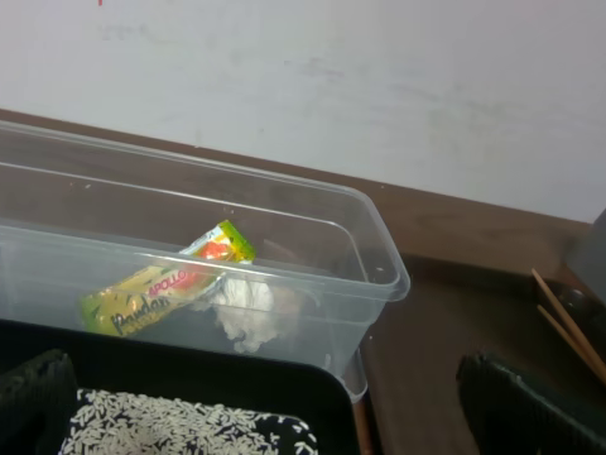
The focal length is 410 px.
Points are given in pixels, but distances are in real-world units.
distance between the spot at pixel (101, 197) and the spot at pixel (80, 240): 13.4 cm
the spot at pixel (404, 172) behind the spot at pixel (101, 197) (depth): 31.6 cm
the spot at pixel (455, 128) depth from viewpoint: 61.0 cm
